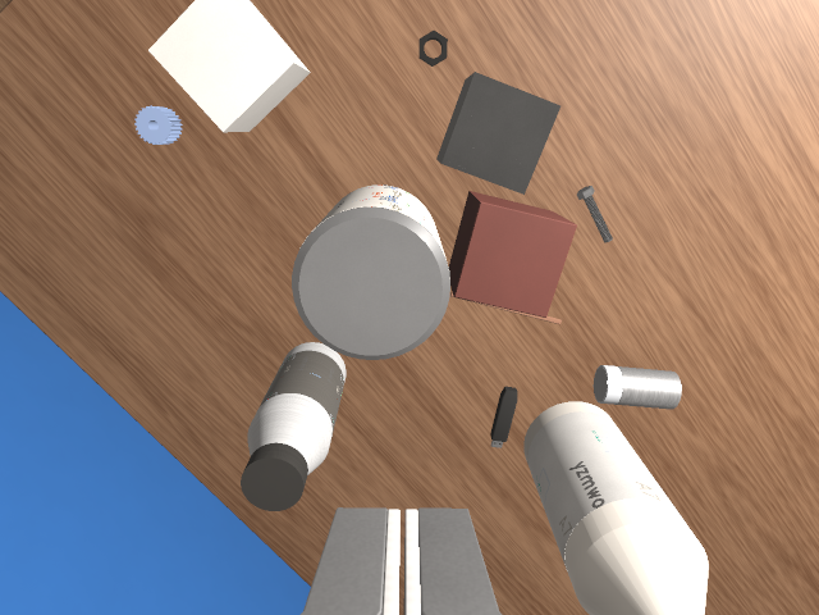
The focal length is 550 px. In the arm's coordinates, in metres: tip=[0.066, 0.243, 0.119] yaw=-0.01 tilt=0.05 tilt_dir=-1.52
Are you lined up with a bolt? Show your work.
Bolt: pixel (595, 212)
Where the gripper would land: (403, 312)
Error right in the picture ≈ 0.121 m
Error up in the picture ≈ 0.033 m
Picture right, in the arm's axes = (cos(yaw), sin(yaw)) = (cos(-0.01), sin(-0.01)) = (1.000, -0.010)
Picture up, in the arm's axes = (-sin(yaw), cos(yaw)) = (0.010, 1.000)
Move = error right × picture right + error up × picture up = 0.121 × (1.000, -0.010) + 0.033 × (0.010, 1.000) = (0.121, 0.032) m
New position = tip + move = (0.066, 0.243) + (0.121, 0.032) = (0.187, 0.275) m
Length of the move = √(0.121² + 0.032²) = 0.125 m
Lined up (within 0.02 m)? 0.125 ≥ 0.02, so no
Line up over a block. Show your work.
Block: pixel (509, 254)
Where the gripper would land: (403, 312)
Error right in the picture ≈ 0.059 m
Error up in the picture ≈ 0.016 m
Picture right, in the arm's axes = (cos(yaw), sin(yaw)) = (cos(-0.01), sin(-0.01)) = (1.000, -0.010)
Picture up, in the arm's axes = (-sin(yaw), cos(yaw)) = (0.010, 1.000)
Move = error right × picture right + error up × picture up = 0.059 × (1.000, -0.010) + 0.016 × (0.010, 1.000) = (0.059, 0.015) m
New position = tip + move = (0.066, 0.243) + (0.059, 0.015) = (0.125, 0.258) m
Length of the move = √(0.059² + 0.015²) = 0.061 m
Lined up to begin with (within 0.02 m)? 0.061 ≥ 0.02, so no
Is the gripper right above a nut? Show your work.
Nut: pixel (440, 41)
Where the gripper would land: (403, 312)
Error right in the picture ≈ 0.021 m
Error up in the picture ≈ 0.128 m
Picture right, in the arm's axes = (cos(yaw), sin(yaw)) = (cos(-0.01), sin(-0.01)) = (1.000, -0.010)
Picture up, in the arm's axes = (-sin(yaw), cos(yaw)) = (0.010, 1.000)
Move = error right × picture right + error up × picture up = 0.021 × (1.000, -0.010) + 0.128 × (0.010, 1.000) = (0.022, 0.128) m
New position = tip + move = (0.066, 0.243) + (0.022, 0.128) = (0.088, 0.371) m
Length of the move = √(0.022² + 0.128²) = 0.130 m
Lined up (within 0.02 m)? 0.130 ≥ 0.02, so no
